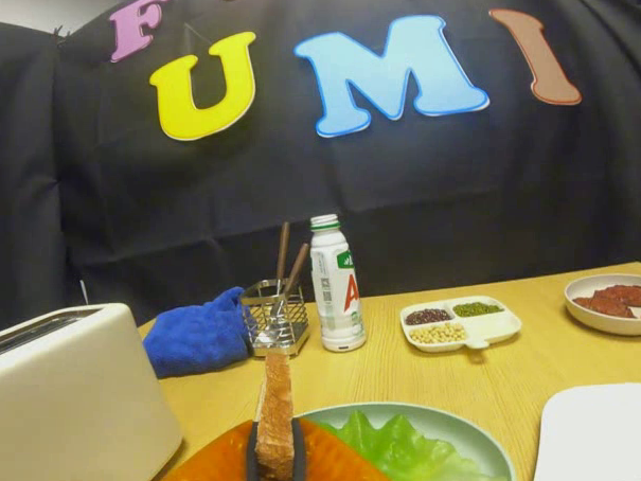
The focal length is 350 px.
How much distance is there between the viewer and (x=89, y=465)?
0.14 meters

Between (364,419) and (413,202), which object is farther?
(413,202)

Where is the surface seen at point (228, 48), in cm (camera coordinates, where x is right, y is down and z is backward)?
(-20.1, -55.1, -70.5)

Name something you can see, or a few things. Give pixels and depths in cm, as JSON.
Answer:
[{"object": "green plate", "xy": [486, 449], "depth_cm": 18.4}, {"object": "smooth cream toaster", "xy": [46, 412], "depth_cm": 13.0}]

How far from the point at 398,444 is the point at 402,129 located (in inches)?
23.61

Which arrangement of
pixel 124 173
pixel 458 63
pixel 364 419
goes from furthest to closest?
pixel 124 173
pixel 458 63
pixel 364 419

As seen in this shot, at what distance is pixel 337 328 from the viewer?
0.46 metres

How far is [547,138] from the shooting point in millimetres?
562

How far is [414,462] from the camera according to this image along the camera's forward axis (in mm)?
182

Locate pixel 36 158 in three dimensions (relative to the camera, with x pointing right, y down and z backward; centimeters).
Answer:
(-85.5, -34.0, -78.5)

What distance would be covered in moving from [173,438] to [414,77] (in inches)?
29.49

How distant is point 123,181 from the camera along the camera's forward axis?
794mm

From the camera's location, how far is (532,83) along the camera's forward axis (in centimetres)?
54.5

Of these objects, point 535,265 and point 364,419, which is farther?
point 535,265

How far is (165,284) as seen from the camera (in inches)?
31.47

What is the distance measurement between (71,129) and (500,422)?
1.24m

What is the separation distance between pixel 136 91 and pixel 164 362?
0.81m

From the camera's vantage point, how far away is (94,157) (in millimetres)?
809
